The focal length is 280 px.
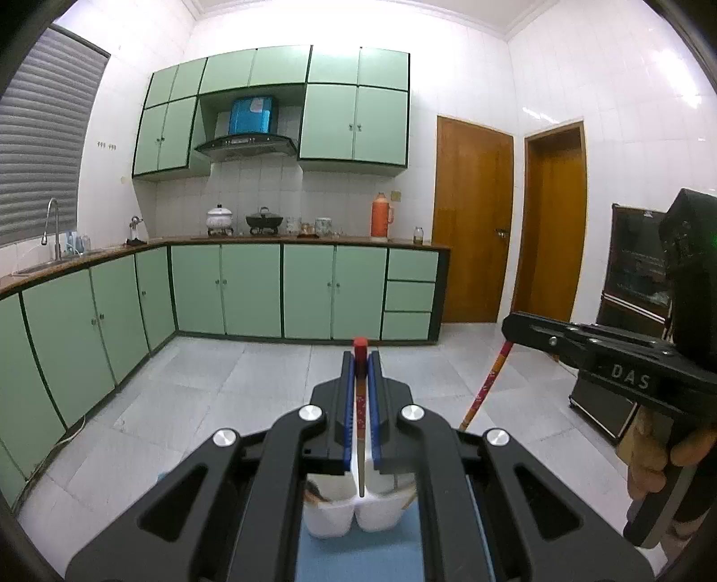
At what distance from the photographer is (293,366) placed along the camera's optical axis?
1714mm

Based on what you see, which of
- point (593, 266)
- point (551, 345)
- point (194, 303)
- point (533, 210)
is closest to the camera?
point (551, 345)

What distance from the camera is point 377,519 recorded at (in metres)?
0.281

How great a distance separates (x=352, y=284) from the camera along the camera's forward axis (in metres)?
1.937

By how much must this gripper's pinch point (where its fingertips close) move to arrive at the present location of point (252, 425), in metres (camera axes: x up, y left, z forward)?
(-0.590, 0.513, 1.000)

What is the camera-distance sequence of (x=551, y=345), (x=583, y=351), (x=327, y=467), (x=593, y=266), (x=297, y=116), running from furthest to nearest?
(x=297, y=116)
(x=593, y=266)
(x=551, y=345)
(x=583, y=351)
(x=327, y=467)

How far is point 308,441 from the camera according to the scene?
0.231 ft

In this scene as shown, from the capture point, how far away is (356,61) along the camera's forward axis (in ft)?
5.102

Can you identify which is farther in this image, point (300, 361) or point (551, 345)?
point (300, 361)

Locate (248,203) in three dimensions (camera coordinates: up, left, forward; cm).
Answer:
(79.5, 98.7, 220.8)

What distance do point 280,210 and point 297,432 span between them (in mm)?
2410

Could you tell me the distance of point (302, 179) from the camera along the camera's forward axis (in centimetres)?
220.8

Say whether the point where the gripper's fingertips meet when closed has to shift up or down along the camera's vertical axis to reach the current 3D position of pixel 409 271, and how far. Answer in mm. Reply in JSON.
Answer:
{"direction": "up", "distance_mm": 196}

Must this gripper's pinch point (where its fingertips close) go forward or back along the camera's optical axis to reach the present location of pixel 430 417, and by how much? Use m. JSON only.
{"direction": "back", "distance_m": 0.058}

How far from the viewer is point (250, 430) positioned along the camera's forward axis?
1.086m

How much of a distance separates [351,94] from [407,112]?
17.43 inches

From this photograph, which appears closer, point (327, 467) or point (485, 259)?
point (327, 467)

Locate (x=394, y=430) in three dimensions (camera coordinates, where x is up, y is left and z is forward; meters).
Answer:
(-0.040, -0.010, 0.073)

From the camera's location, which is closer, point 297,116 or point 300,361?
point 300,361

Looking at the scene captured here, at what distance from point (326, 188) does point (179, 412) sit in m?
2.008

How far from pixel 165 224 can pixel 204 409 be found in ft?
6.425

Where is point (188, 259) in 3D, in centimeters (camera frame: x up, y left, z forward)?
(25.4, 129.0, 177.2)

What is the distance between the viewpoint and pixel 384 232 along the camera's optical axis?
75.93 inches

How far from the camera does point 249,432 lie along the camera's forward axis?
1080 mm

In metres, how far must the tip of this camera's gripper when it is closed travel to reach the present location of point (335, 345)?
1.957

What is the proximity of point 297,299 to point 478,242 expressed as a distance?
1799 millimetres

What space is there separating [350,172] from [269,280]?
1128mm
